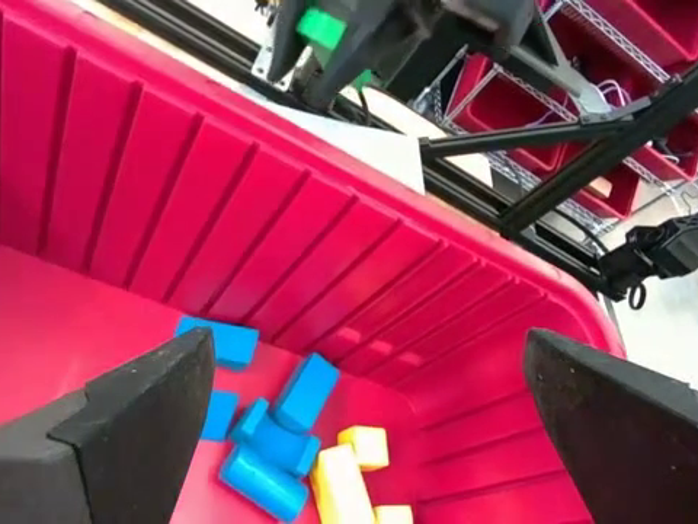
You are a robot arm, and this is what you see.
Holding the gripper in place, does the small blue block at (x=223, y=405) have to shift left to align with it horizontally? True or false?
False

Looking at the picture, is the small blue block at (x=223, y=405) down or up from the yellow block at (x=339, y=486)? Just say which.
up

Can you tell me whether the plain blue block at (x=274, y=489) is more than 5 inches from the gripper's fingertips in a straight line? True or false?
True

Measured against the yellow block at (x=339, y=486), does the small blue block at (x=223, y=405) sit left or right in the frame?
left

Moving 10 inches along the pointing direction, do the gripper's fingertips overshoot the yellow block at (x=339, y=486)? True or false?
True

